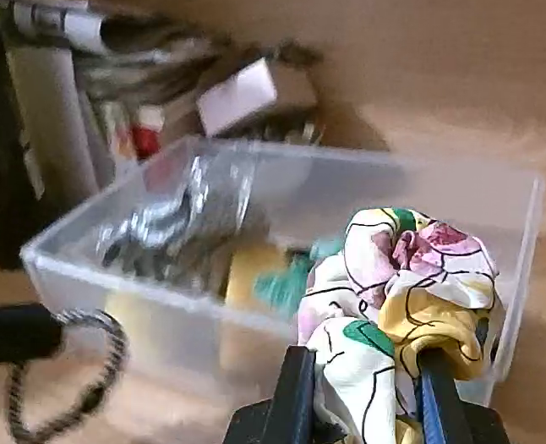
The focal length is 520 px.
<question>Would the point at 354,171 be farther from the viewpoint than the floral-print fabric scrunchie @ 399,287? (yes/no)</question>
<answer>Yes.</answer>
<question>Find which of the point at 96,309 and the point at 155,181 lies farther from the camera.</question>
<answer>point at 155,181</answer>
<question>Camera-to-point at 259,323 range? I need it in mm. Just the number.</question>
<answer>200</answer>
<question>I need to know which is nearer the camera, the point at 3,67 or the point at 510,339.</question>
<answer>point at 510,339</answer>
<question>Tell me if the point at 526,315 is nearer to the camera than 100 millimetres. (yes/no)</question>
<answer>No.</answer>
